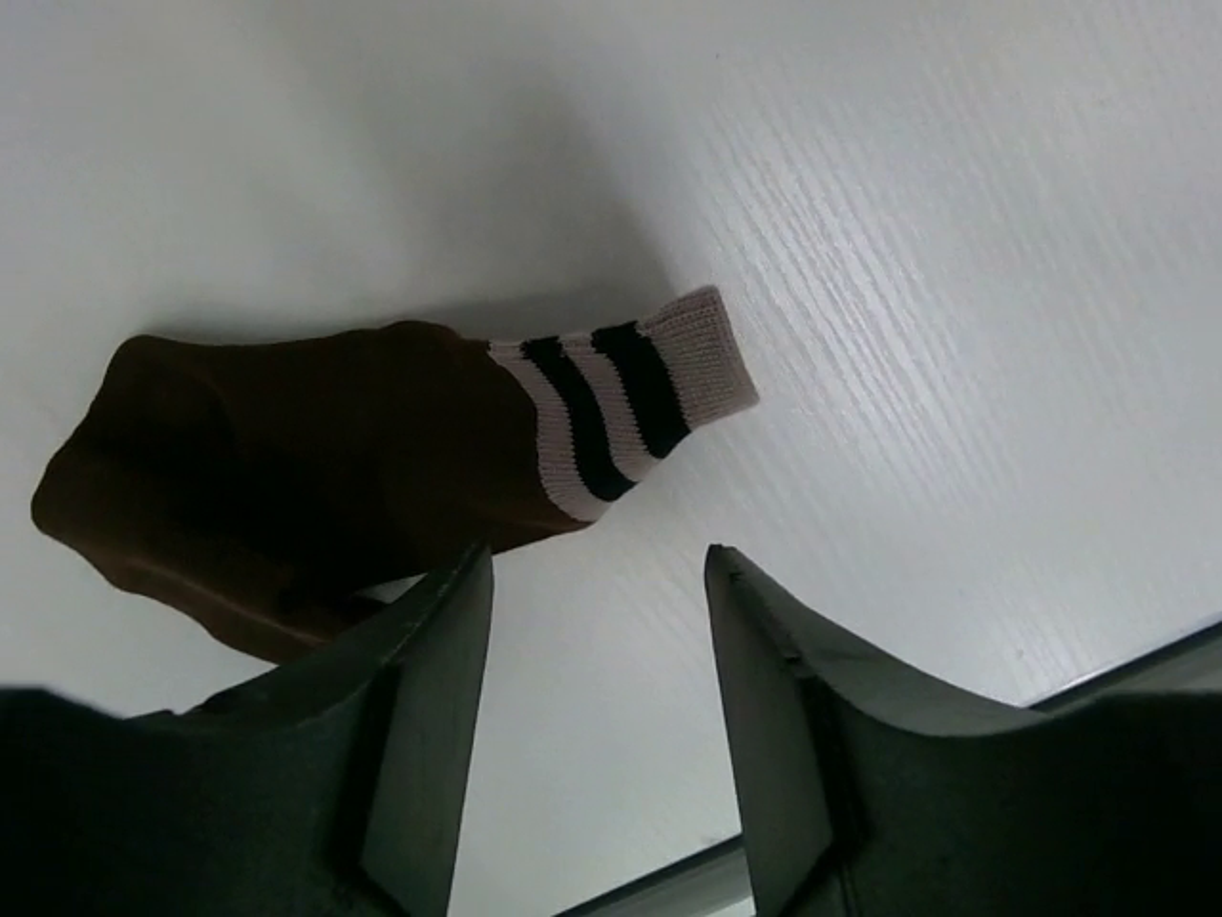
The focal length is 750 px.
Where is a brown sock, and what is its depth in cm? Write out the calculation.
Position in the image: (239, 486)
Opposite edges: (33, 513), (655, 461)
Apparent size = √((655 - 33)² + (513 - 461)²) = 624 px
True size ≈ 16.4 cm
Depth = focal length × true size / apparent size = 750 × 16.4 / 624 = 19.7 cm
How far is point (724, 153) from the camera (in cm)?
18.1
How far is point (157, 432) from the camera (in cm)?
20.4
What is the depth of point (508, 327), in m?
0.20
